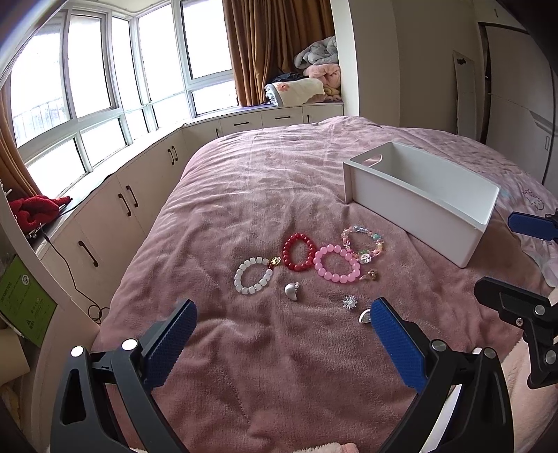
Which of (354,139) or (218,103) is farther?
(218,103)

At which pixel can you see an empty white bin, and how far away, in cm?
(414,206), 30.1 cm

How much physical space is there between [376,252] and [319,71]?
6.091 feet

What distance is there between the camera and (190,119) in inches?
73.51

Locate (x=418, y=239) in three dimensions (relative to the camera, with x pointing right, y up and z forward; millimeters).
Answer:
(249, 1, 334)

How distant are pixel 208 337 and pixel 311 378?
0.458 ft

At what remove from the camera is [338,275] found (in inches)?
12.11

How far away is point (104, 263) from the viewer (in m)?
0.659

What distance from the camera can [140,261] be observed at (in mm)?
361

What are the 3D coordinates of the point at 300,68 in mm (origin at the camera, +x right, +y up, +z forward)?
(190, 1715, 1625)

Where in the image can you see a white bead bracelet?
[252,276]

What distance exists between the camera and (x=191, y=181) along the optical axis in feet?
1.946

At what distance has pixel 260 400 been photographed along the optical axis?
7.40 inches

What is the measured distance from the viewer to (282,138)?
0.776 meters

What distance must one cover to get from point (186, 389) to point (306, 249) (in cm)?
27.9

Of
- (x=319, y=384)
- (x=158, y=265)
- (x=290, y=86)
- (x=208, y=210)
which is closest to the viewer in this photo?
(x=319, y=384)

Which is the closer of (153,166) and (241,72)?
(153,166)

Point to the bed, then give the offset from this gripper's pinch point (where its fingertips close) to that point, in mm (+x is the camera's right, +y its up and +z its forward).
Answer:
(264, 181), offset (-41, 184, 396)

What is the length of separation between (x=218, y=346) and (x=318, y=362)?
12.4 cm

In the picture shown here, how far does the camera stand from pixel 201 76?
1715 mm

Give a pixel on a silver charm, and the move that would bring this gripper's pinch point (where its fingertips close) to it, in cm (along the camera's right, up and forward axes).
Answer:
(292,291), offset (1.5, -3.5, 15.9)
